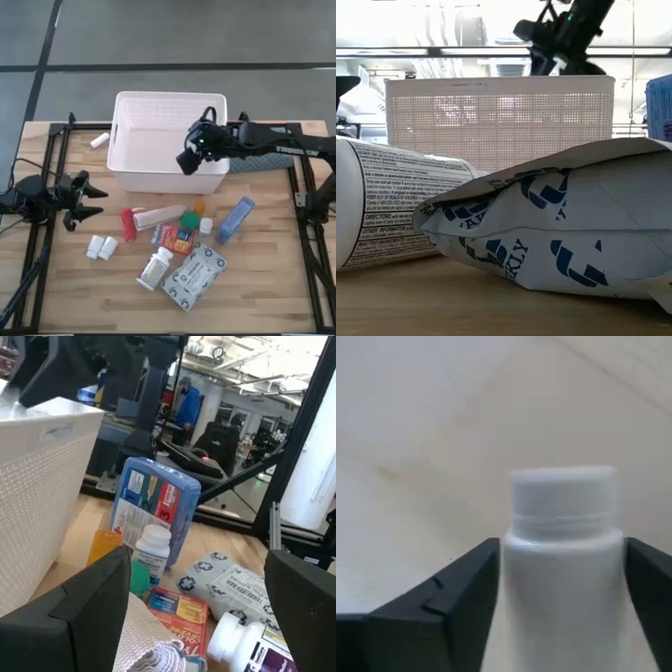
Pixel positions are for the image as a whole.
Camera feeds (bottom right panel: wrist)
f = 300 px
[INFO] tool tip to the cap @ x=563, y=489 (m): 0.025
